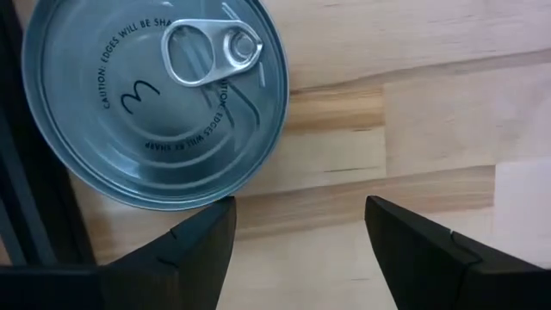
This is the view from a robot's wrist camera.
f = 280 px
the flat silver tin can in-plane gripper correction: left 2 inches, up 2 inches
